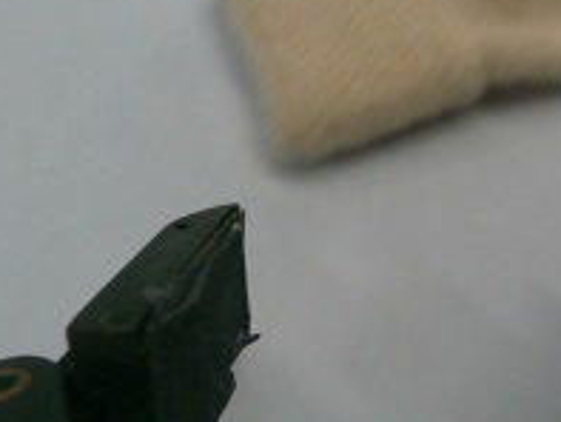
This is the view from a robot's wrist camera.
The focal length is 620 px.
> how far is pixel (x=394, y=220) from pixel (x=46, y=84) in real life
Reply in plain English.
105 millimeters or so.
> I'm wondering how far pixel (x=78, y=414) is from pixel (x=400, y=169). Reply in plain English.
95 millimeters
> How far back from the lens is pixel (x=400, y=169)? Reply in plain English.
Roughly 145 millimeters.
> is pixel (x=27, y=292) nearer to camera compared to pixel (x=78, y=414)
no
